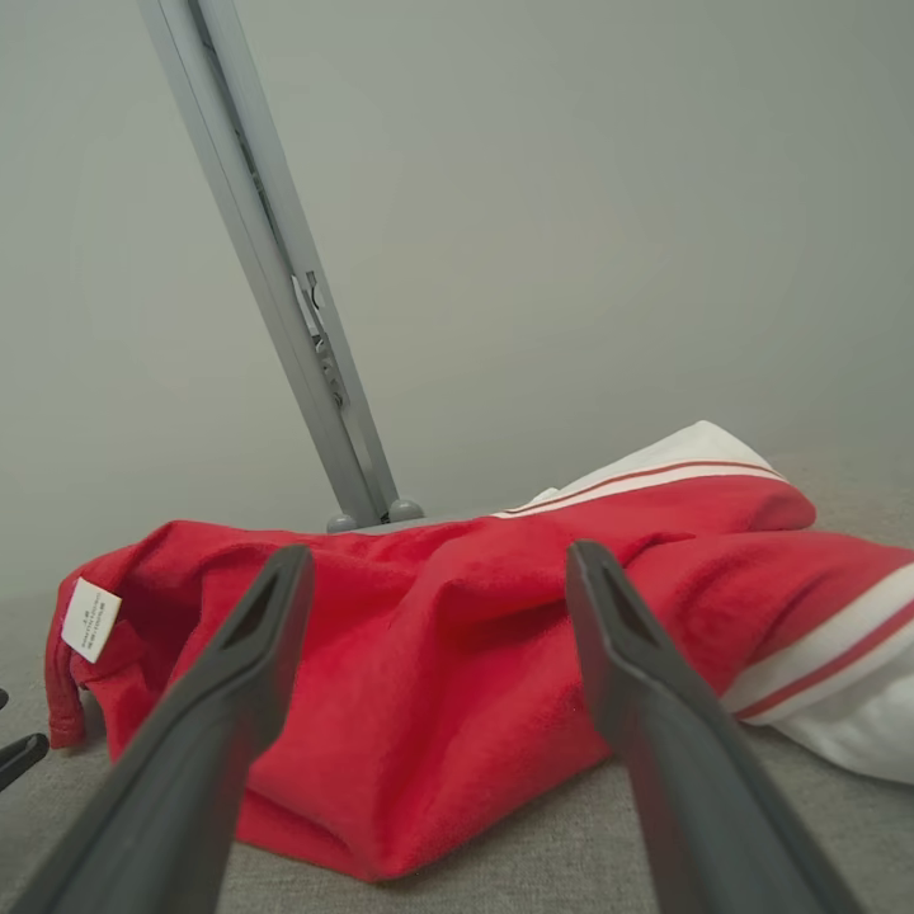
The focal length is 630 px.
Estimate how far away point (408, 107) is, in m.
0.526
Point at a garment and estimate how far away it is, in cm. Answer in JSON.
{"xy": [456, 660], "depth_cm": 21.0}
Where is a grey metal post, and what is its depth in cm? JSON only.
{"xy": [279, 281], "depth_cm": 61.1}
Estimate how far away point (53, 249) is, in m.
0.619
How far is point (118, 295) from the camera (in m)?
0.633
